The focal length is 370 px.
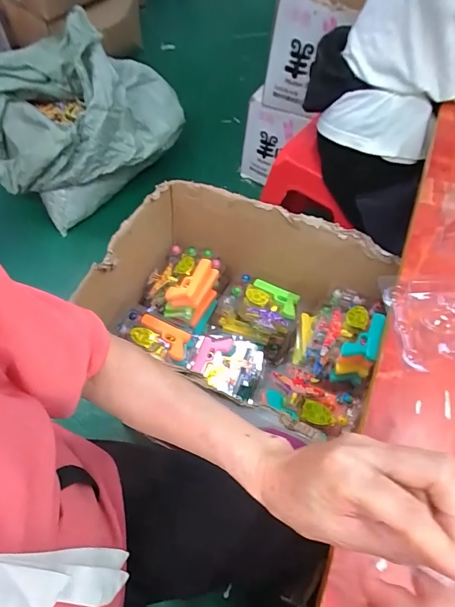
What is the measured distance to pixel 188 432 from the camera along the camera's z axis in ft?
0.995

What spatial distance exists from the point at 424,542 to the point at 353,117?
33.14 inches

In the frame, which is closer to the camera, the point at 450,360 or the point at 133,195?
the point at 450,360

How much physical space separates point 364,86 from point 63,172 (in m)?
1.030

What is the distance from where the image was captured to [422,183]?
65.1cm

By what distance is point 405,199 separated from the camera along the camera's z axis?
83.8 centimetres

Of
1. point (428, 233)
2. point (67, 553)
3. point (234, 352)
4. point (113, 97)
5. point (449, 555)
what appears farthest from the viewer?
point (113, 97)

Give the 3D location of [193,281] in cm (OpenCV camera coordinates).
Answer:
(-7.5, -4.2, 81.6)

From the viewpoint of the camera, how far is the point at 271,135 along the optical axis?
142.3cm

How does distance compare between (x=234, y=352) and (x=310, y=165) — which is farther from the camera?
(x=310, y=165)

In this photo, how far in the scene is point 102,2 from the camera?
2.103 m

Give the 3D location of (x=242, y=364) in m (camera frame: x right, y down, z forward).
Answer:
(0.029, 0.124, 0.733)

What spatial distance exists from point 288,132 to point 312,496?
146.9cm

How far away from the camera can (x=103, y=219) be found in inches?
58.32

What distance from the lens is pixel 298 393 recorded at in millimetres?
648

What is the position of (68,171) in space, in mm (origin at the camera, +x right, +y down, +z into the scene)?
(-568, -457, 1372)

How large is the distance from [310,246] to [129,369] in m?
0.543

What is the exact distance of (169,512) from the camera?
0.425 metres

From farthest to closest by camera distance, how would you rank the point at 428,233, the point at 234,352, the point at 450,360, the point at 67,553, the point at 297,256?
1. the point at 297,256
2. the point at 234,352
3. the point at 428,233
4. the point at 450,360
5. the point at 67,553

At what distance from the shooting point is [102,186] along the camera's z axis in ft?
4.773

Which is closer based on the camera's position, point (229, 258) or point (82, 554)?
point (82, 554)

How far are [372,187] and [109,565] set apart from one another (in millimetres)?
845

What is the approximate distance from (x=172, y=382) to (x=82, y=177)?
4.121 feet
